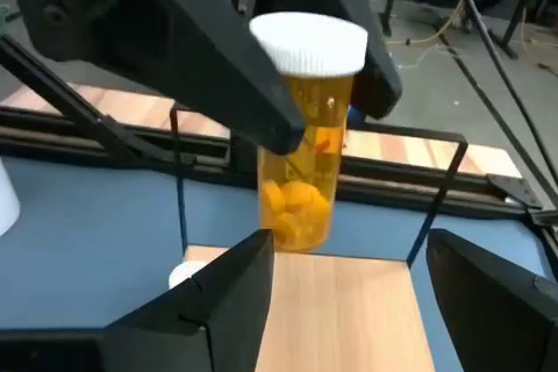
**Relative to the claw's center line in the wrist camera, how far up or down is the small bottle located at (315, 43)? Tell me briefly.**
It's 0.055 meters up.

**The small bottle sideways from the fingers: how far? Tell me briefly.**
Close to 0.012 meters left.

